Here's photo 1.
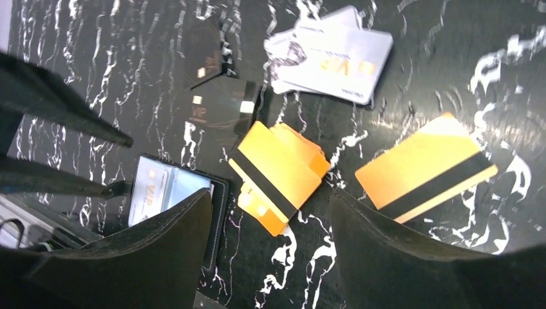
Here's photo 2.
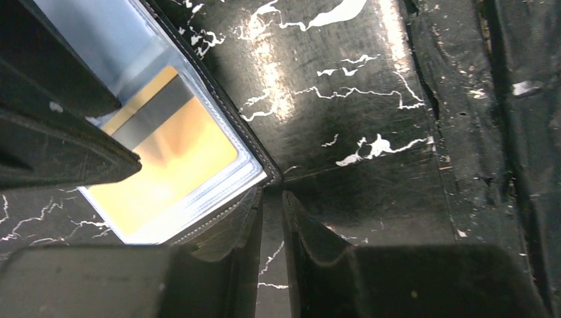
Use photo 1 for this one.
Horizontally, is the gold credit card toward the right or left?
right
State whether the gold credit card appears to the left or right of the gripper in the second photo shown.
left
